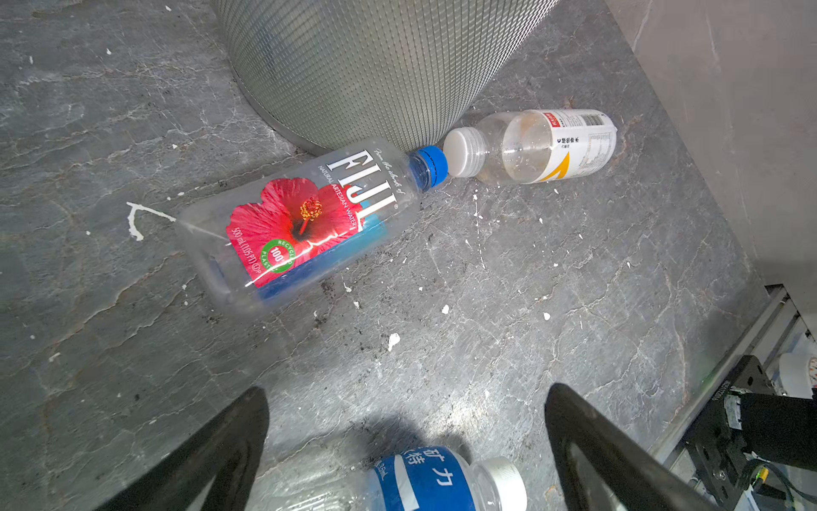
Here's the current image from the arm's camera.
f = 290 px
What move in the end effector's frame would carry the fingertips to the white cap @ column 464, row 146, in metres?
The gripper should go 0.048 metres to the right, 0.049 metres up and 0.189 metres forward.

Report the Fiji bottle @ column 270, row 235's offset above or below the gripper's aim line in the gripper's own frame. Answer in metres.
It's 0.027 metres up.

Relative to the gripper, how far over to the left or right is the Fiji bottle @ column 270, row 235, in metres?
Something like 0.069 metres to the left.

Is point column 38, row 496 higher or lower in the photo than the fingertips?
Point column 38, row 496 is lower in the photo.

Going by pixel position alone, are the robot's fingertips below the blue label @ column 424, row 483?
No.

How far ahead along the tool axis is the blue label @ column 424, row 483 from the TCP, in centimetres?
The blue label @ column 424, row 483: 2.0 centimetres.

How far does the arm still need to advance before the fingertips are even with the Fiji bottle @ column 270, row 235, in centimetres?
Looks like 6.9 centimetres.

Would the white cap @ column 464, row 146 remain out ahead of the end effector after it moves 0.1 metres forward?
yes

